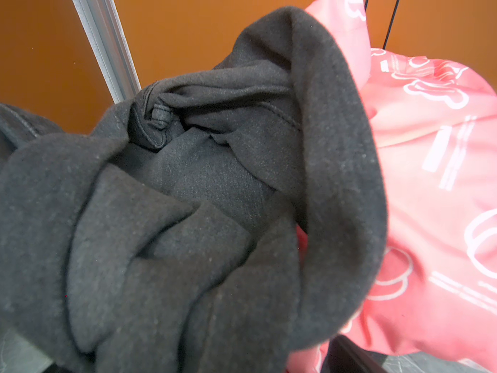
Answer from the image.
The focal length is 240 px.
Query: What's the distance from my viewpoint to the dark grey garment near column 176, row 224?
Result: Approximately 9.2 cm.
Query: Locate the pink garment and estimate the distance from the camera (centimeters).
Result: column 456, row 205, 12.0 cm
